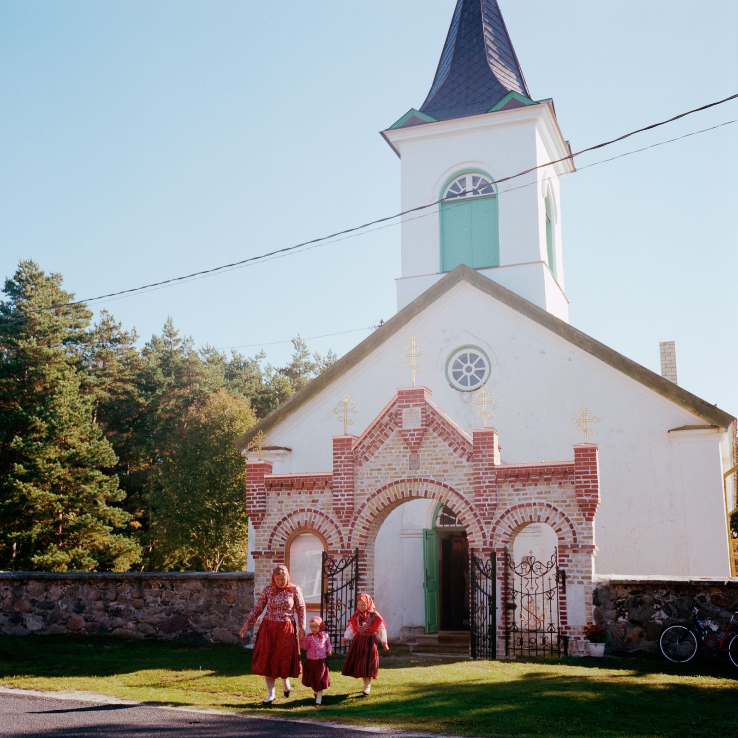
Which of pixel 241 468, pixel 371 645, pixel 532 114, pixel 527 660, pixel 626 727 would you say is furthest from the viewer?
pixel 241 468

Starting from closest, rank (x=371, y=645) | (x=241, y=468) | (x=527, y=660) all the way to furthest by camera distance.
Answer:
1. (x=371, y=645)
2. (x=527, y=660)
3. (x=241, y=468)

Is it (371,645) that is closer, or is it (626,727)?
(626,727)

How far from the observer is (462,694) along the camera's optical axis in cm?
969

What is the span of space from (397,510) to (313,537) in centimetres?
225

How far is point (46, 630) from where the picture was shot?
15711mm

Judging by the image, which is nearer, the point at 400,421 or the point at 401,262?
the point at 400,421

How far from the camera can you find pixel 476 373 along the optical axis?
17.6 meters

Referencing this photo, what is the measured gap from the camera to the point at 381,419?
1402 centimetres

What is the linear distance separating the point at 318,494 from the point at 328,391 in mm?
4523

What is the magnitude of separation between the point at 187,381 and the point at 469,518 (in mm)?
35595

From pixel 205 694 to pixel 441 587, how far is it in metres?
8.51

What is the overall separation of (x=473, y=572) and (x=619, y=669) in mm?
2495

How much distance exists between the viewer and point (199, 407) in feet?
146

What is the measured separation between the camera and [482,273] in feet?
65.7

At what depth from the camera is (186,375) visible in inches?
1848

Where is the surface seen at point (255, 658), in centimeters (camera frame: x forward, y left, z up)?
(974, 135, -345)

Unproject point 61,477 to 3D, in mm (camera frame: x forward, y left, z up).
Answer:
(33031, 12402, -4364)

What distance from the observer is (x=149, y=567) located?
3869 centimetres

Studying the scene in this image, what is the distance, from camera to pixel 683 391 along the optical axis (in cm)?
1544

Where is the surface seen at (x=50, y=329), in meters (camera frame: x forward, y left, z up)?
(37.16, 14.45, 1.79)

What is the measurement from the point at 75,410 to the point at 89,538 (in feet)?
18.0

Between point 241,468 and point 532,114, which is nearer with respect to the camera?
point 532,114
